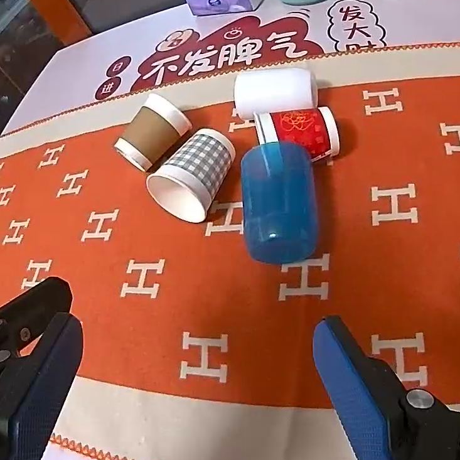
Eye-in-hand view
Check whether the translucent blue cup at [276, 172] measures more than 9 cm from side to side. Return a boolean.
false
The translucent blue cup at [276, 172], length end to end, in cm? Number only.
11.7
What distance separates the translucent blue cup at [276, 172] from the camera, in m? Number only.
0.352
